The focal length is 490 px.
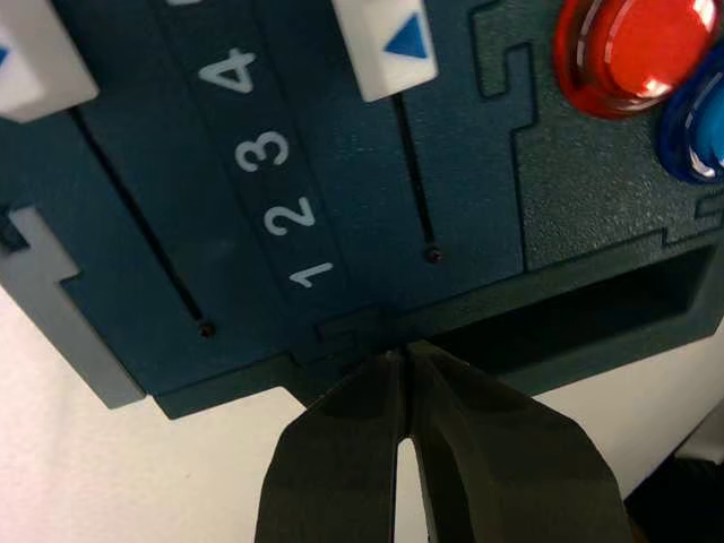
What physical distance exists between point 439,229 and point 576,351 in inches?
2.61

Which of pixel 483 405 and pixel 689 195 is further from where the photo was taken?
pixel 689 195

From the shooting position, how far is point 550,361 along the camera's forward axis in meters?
0.145

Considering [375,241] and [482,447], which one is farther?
[375,241]

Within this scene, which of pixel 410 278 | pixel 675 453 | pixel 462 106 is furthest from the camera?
pixel 675 453

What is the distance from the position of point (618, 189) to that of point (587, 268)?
0.073ft

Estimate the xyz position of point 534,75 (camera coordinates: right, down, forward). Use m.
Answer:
(0.033, -0.038, 0.094)

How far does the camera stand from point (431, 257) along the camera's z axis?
11.6 centimetres

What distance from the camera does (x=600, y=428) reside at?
12.43 inches

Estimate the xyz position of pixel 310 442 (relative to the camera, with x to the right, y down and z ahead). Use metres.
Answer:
(-0.008, 0.028, 0.079)

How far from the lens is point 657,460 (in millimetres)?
352

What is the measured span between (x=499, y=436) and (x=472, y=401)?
0.045ft

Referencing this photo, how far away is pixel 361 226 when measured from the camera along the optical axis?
108 millimetres

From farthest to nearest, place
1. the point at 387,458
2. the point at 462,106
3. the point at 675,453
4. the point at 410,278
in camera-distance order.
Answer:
the point at 675,453, the point at 410,278, the point at 462,106, the point at 387,458

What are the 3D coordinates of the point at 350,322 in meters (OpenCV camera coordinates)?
(-0.003, 0.013, 0.123)

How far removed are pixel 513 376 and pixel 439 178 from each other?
0.072 metres

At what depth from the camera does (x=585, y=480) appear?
0.069m

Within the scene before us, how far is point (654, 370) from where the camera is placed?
29.3cm

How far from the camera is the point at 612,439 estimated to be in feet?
1.070

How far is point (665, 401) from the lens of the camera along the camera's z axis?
312 millimetres

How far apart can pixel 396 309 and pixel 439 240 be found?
2.1 centimetres

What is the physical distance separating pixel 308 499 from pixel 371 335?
0.061m

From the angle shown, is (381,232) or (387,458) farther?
(381,232)
